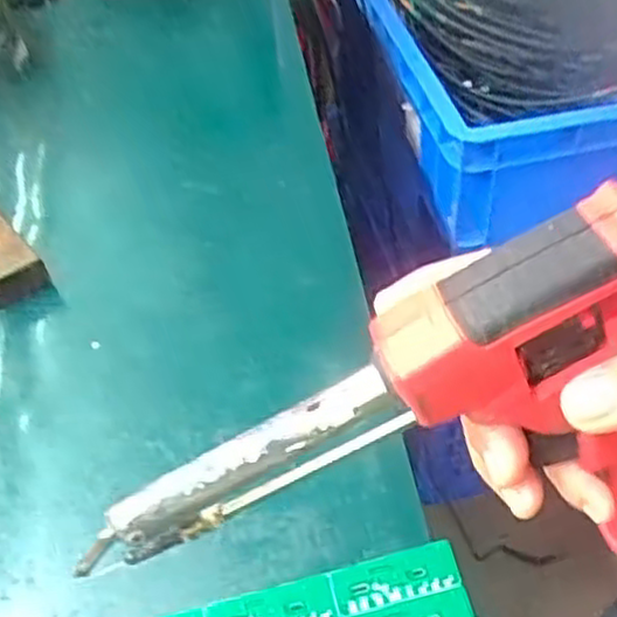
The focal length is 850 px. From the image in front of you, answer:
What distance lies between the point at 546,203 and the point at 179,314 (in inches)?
17.63

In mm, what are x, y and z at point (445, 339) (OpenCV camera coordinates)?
(35, 8, 213)

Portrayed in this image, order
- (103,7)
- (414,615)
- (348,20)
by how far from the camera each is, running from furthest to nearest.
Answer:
(348,20)
(103,7)
(414,615)

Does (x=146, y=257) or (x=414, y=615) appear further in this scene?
(x=146, y=257)

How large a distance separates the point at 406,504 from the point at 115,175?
26.6 cm

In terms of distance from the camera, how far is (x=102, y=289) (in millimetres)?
445

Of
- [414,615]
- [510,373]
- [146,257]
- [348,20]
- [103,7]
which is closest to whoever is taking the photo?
[510,373]

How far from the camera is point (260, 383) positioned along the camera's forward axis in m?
0.390

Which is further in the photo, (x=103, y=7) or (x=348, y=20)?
(x=348, y=20)

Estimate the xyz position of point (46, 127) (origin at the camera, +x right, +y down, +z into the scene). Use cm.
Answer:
(-14.1, -9.6, 52.8)

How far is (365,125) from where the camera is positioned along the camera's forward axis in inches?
35.31

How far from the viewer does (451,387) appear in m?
0.218

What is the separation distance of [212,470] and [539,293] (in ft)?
0.322

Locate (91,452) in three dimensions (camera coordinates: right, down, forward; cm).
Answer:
(-9.0, 6.3, 37.7)

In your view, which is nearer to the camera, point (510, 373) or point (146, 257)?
point (510, 373)

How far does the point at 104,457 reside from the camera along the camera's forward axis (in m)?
0.374

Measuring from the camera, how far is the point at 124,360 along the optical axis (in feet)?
1.353

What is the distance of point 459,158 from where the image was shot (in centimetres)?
70.6

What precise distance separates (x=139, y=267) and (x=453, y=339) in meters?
0.272

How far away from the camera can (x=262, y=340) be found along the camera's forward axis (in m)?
0.411

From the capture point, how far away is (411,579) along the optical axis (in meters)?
0.312

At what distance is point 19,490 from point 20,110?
0.816 ft

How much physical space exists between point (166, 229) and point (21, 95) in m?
0.132
